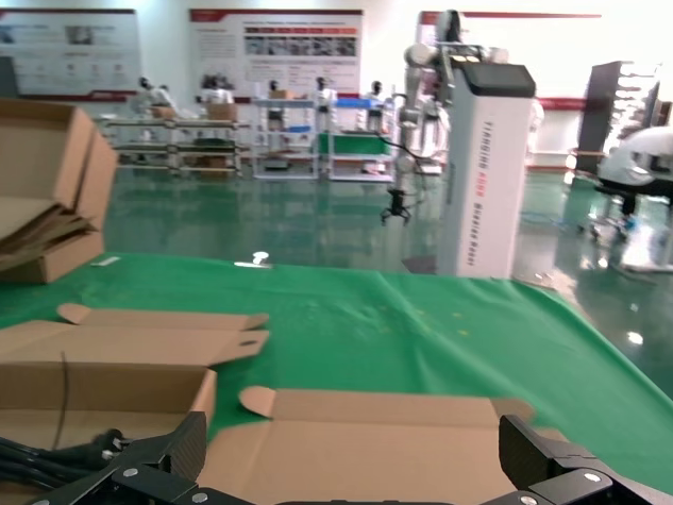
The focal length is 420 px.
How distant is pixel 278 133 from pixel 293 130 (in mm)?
239

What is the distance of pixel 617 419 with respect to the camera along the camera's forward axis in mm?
442

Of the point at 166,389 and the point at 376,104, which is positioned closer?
the point at 166,389

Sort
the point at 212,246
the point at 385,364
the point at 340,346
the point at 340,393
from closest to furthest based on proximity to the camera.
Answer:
the point at 340,393 → the point at 385,364 → the point at 340,346 → the point at 212,246

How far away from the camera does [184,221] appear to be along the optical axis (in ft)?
12.291

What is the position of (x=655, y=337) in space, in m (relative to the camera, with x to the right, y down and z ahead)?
(1.548, 0.413, 1.988)

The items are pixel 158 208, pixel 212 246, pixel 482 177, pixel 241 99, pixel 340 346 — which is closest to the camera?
pixel 340 346

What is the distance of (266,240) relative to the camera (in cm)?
331.1

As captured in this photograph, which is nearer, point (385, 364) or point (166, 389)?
point (166, 389)

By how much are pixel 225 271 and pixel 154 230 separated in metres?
2.984

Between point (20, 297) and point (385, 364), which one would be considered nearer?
point (385, 364)

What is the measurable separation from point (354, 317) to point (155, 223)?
11.229ft

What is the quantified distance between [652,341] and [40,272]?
2401 millimetres

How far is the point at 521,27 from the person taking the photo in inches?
203.16

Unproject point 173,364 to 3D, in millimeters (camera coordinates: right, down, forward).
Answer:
(-166, 114, 424)

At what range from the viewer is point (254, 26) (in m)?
5.711

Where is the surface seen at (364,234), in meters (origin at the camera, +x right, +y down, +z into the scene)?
(0.233, -0.153, 3.531)

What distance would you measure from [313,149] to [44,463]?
5.480m

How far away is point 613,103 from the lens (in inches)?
170.43

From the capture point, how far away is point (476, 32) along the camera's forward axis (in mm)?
5280

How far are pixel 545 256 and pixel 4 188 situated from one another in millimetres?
3113

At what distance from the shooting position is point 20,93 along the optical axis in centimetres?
595.4

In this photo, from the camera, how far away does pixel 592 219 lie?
3.853 metres
